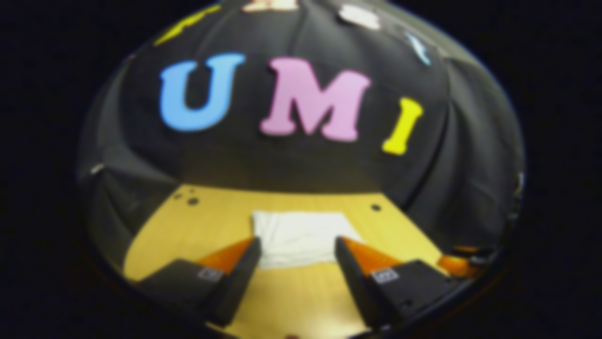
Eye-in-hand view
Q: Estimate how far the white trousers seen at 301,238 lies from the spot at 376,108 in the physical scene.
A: roughly 572 mm
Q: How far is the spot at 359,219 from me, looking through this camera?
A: roughly 526 mm
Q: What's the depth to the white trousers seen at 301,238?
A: roughly 429 mm
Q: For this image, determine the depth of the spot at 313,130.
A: roughly 487 mm
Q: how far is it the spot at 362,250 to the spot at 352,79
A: roughly 534 mm
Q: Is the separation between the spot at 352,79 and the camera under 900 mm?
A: yep
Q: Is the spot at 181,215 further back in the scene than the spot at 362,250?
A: yep
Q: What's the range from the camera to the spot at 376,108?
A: roughly 460 mm
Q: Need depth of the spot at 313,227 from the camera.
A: roughly 471 mm
